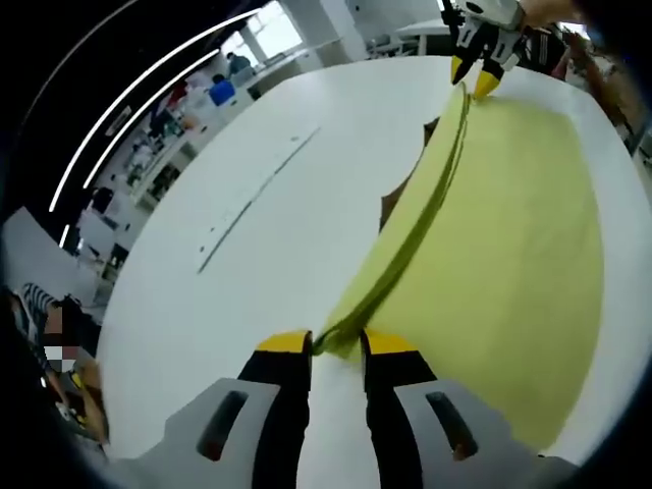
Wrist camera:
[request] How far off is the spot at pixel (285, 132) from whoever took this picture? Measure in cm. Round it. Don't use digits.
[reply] Thirty-eight centimetres
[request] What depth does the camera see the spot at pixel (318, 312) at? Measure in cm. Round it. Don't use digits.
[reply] Sixteen centimetres
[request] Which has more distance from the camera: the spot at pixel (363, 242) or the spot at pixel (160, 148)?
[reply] The spot at pixel (160, 148)
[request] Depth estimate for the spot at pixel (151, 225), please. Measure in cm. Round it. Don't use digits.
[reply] Fifty-two centimetres
